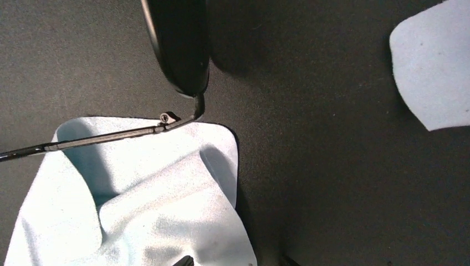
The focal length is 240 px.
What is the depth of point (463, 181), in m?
0.090
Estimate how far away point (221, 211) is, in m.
0.102
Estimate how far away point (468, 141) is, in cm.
8.7
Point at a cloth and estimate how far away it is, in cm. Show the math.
Position in the image: (131, 199)
Edge pixels: (27, 194), (235, 194)
Apparent size = 235 − 27 = 208 px
True size ≈ 9.5 cm
Distance = focal length × true size / apparent size = 240 × 9.5 / 208 = 11.0 cm
